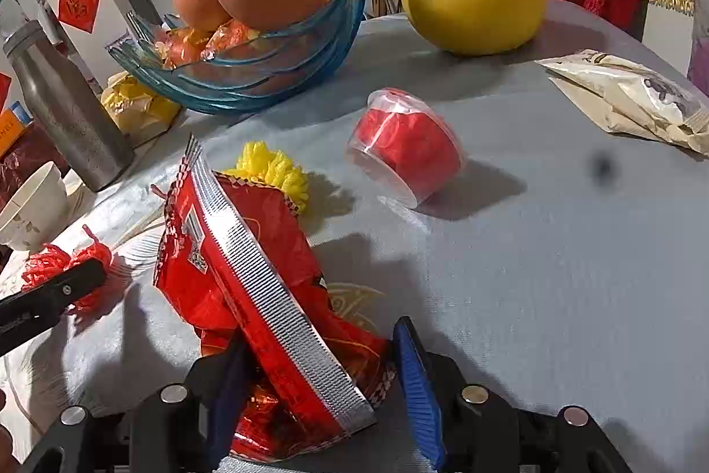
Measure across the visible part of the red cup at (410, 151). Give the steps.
True span ≈ 5.0 cm
Edges: (365, 107), (445, 186)
Span in the image = √((445 − 365)² + (186 − 107)²) = 112 px
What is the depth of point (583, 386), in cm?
8.9
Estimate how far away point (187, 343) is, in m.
0.156
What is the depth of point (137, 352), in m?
0.162
